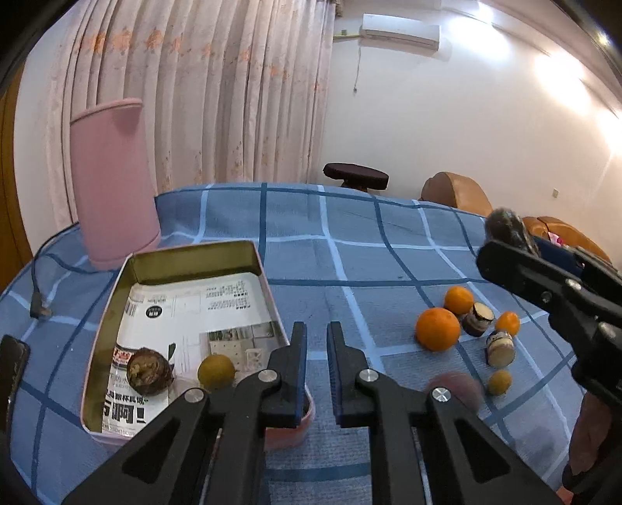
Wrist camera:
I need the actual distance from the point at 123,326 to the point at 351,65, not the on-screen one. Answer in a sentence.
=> The point at 351,65 lies at a distance from the point at 123,326 of about 112.3 inches.
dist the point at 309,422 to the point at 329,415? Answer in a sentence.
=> The 3D distance between the point at 309,422 and the point at 329,415 comes to 1.8 inches.
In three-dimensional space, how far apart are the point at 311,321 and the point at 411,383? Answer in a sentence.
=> The point at 411,383 lies at a distance from the point at 311,321 of about 4.5 inches.
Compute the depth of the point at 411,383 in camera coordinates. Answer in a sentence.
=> The point at 411,383 sits 7.0 inches from the camera.
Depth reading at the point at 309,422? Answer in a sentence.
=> Along the camera's viewing axis, the point at 309,422 is 4.5 inches out.
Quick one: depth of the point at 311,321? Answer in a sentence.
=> The point at 311,321 has a depth from the camera of 9.2 inches.
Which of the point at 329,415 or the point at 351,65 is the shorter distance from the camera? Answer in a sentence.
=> Out of the point at 329,415 and the point at 351,65, closest to the camera is the point at 329,415.
